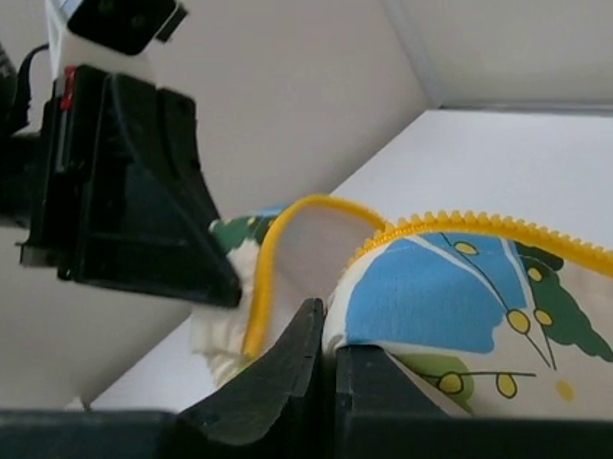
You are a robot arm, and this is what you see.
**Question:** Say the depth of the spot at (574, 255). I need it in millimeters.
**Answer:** I'd estimate 139 millimeters.

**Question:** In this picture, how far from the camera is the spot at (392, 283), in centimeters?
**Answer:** Roughly 12.4 centimeters.

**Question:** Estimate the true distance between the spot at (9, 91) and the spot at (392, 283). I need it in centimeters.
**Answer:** Close to 26.9 centimeters.

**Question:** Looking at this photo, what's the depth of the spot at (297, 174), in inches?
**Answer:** 35.8 inches.

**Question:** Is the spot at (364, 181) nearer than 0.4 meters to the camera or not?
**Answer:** No

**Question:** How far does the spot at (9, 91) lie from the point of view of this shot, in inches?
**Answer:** It's about 12.3 inches away.

